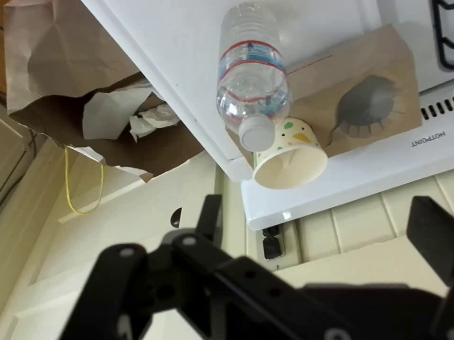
Which is closer: the paper bag seen at 68,64, the cap?
A: the cap
B: the paper bag
A
I'd like to know the width of the cap.
A: 0.014 metres
B: 0.025 metres
B
Depth of the label seen at 251,51 from the viewer?
A: 0.186 metres
B: 0.127 metres
C: 0.271 metres
C
